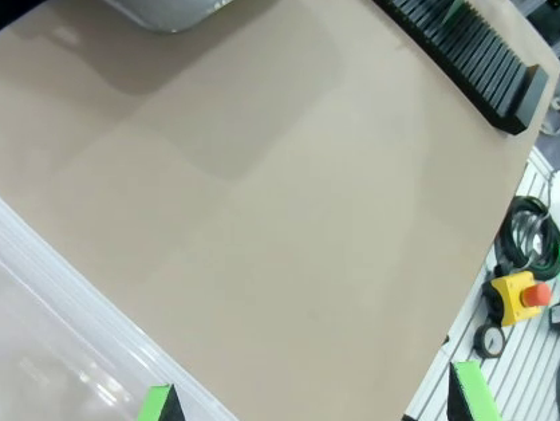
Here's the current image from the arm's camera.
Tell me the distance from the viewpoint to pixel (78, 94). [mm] approximately 453 millimeters
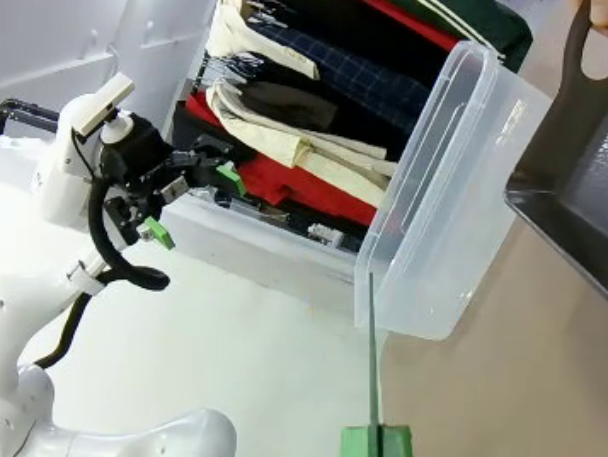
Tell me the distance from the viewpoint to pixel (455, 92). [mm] approximately 713 millimeters
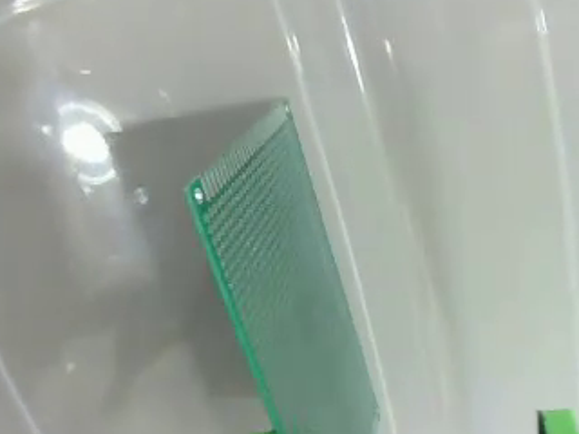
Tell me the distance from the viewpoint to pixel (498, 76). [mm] approximately 171 millimeters
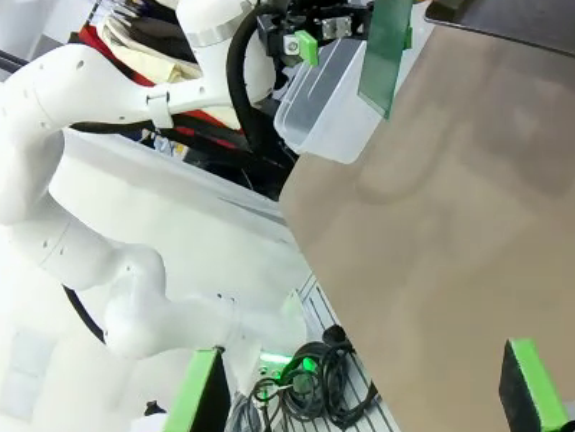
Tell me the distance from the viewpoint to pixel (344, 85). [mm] approximately 749 millimeters
